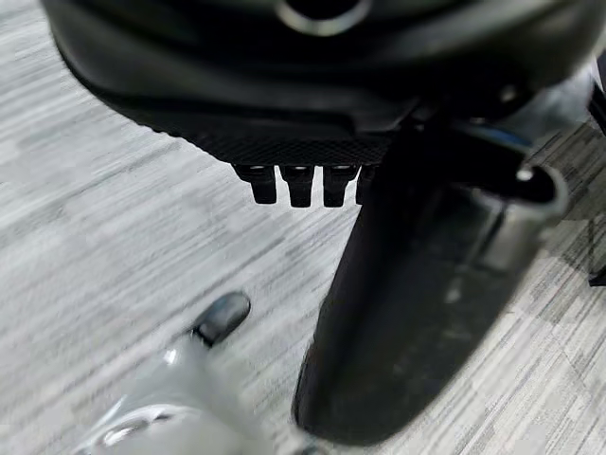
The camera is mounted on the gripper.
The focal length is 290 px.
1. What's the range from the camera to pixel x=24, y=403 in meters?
roughly 0.468 m
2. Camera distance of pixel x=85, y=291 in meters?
roughly 0.522 m
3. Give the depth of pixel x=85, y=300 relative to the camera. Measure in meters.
roughly 0.519 m
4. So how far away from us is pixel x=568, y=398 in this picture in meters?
roughly 0.818 m
